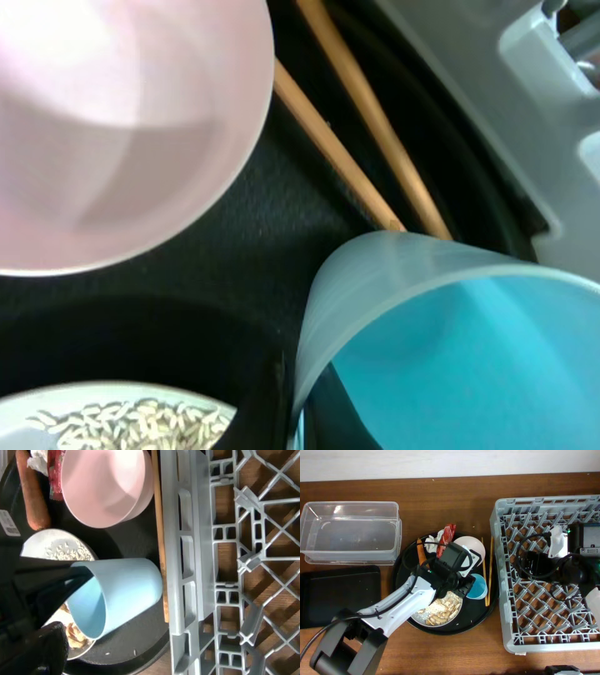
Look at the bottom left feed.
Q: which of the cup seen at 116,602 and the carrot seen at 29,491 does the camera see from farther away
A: carrot
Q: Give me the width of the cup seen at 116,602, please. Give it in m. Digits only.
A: 0.067
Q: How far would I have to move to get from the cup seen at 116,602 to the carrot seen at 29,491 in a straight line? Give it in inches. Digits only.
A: 9.6
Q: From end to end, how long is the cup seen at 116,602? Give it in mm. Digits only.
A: 100
